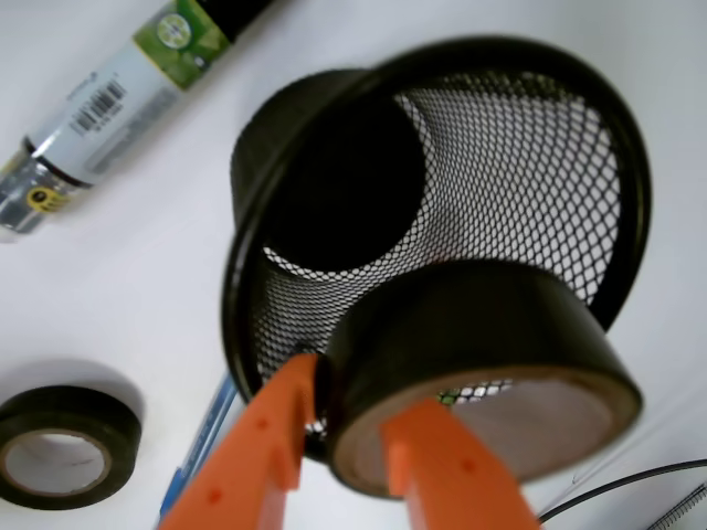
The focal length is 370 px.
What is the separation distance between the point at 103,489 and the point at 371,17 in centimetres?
23.8

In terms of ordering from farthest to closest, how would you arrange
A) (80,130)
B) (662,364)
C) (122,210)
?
1. (662,364)
2. (122,210)
3. (80,130)

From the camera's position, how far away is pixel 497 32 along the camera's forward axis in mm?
157

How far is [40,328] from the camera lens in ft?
0.501

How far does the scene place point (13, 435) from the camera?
0.495 ft

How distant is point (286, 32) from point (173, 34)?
0.135ft

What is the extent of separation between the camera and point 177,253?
156 millimetres

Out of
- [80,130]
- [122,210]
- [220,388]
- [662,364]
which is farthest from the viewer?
[662,364]

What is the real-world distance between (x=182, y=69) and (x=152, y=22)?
0.013m

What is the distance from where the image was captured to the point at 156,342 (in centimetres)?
17.1

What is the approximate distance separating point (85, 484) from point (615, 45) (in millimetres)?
322

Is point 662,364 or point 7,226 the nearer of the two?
point 7,226

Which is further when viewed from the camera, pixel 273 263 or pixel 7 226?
pixel 273 263

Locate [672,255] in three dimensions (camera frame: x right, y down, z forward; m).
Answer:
(0.207, -0.011, 0.255)

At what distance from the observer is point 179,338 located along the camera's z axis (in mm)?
173

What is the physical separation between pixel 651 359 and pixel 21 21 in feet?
1.372

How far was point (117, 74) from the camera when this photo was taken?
106mm

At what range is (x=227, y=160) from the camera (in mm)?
146

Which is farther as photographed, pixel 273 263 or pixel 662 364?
pixel 662 364

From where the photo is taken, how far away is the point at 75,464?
18.4 centimetres

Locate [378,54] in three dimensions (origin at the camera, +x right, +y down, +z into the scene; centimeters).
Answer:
(0.5, -8.4, 14.6)

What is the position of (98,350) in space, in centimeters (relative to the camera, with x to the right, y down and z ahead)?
(-11.6, 3.4, 16.4)

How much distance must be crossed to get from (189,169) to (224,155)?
0.047 feet
